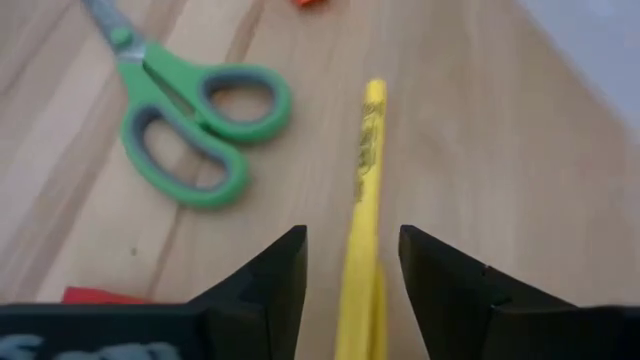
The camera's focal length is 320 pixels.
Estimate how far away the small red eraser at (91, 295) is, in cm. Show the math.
Real span ~ 2.6 cm
Opposite edges: (63, 295), (133, 297)
Apparent span = sqrt((133 - 63)**2 + (297 - 295)**2) = 70 px
Depth = focal length * real span / apparent span = 320 * 2.6 / 70 = 11.9 cm
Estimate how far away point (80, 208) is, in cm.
14.2
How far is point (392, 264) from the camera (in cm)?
12.6
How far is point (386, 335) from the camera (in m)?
0.12
